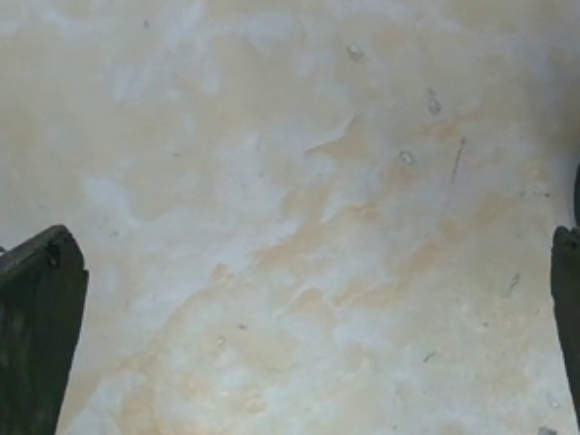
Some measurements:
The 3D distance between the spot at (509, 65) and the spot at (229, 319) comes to 15cm.
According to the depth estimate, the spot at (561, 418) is 35cm from the camera.
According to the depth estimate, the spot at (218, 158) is 33cm from the camera.
